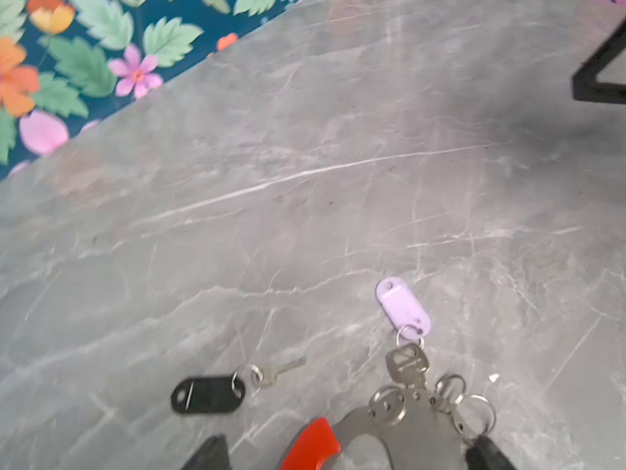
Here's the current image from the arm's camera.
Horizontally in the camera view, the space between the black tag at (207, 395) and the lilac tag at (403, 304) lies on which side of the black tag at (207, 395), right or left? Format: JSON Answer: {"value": "right"}
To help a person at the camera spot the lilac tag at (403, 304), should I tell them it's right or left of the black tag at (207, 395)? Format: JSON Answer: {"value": "right"}
